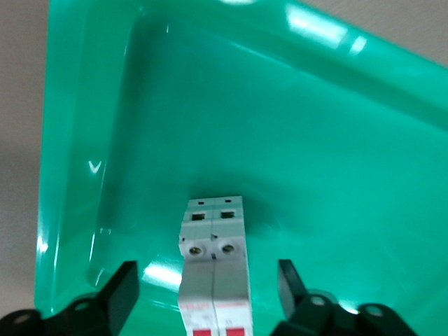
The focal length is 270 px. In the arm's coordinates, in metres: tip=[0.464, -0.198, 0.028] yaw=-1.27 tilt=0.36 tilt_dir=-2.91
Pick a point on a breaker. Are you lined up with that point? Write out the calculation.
Breaker: at (211, 281)
Going straight down, the gripper lands at: (207, 267)
Offset right in the picture: about 0.004 m
Offset up in the picture: about 0.017 m (as if seen from straight overhead; perspective puts the point's pixel below the landing spot)
Picture right, in the arm's axes = (cos(yaw), sin(yaw)) = (cos(-1.27), sin(-1.27)) = (0.296, -0.955)
Picture up, in the arm's axes = (-sin(yaw), cos(yaw)) = (0.955, 0.296)
Move = offset right * picture right + offset up * picture up = 0.004 * (0.296, -0.955) + 0.017 * (0.955, 0.296) = (0.017, 0.001) m
Goal = tip + move = (0.464, -0.198) + (0.017, 0.001) = (0.481, -0.197) m
Distance to move = sqrt(0.017^2 + 0.001^2) = 0.017 m
Lined up (within 0.02 m)? 0.017 < 0.02, so yes
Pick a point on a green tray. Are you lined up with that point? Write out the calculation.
Green tray: at (280, 139)
Going straight down, the gripper lands at: (207, 267)
Offset right in the picture: about 0.043 m
Offset up in the picture: about 0.070 m
Picture right, in the arm's axes = (cos(yaw), sin(yaw)) = (cos(-1.27), sin(-1.27)) = (0.296, -0.955)
Picture up, in the arm's axes = (-sin(yaw), cos(yaw)) = (0.955, 0.296)
Move = offset right * picture right + offset up * picture up = 0.043 * (0.296, -0.955) + 0.070 * (0.955, 0.296) = (0.080, -0.020) m
Goal = tip + move = (0.464, -0.198) + (0.080, -0.020) = (0.544, -0.218) m
Distance to move = sqrt(0.080^2 + (-0.020)^2) = 0.082 m
Lined up (within 0.02 m)? 0.082 >= 0.02, so no
